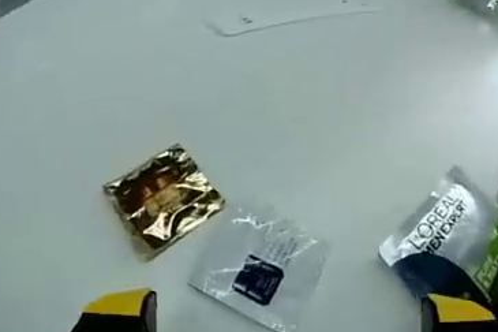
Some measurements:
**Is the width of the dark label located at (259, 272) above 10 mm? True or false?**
true

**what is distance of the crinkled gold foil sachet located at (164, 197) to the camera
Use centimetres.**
Somewhere near 16.9 cm.

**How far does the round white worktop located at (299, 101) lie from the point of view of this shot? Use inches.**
The depth is 9.5 in.

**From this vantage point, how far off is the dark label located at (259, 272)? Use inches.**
It's about 6.0 in away.

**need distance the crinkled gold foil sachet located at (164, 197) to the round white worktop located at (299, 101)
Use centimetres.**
That's roughly 13.6 cm.

